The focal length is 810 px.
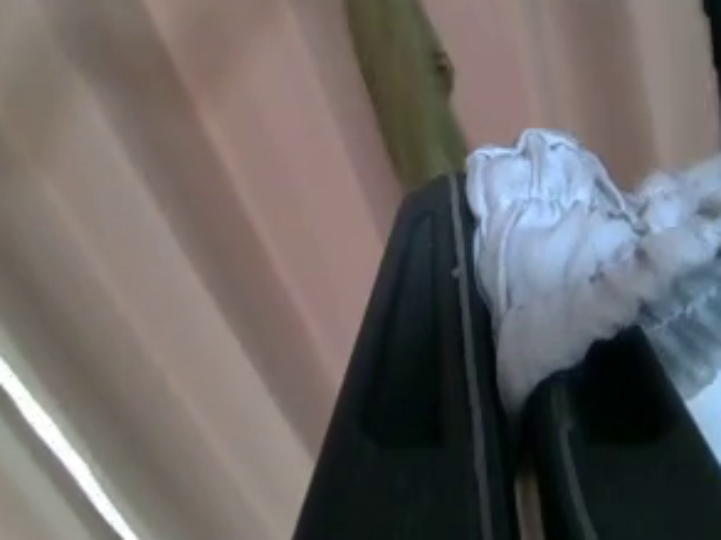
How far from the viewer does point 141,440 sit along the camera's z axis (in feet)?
2.766

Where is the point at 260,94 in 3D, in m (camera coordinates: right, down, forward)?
(-0.088, -0.157, 0.714)

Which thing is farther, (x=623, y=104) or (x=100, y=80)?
(x=623, y=104)

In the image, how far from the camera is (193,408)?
0.852 m

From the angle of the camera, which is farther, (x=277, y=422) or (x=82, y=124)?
(x=277, y=422)

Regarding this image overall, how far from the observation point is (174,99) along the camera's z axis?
68.4 centimetres

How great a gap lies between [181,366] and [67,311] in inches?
5.03

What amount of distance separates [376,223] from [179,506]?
1.245 feet

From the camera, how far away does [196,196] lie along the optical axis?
2.406ft

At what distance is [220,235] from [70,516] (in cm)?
33.9

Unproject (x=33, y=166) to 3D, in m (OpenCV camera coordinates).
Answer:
(-0.265, -0.086, 0.669)

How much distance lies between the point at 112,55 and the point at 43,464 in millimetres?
407

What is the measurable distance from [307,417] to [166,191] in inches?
12.90

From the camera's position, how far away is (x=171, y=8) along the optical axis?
649 mm

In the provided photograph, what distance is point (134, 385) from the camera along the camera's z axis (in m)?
0.812

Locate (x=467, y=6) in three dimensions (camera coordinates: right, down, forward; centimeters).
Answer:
(10.1, -24.9, 73.7)

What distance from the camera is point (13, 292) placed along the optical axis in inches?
28.05

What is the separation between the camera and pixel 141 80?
666 mm

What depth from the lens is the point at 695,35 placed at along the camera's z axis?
0.843m

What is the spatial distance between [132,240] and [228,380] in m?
0.194
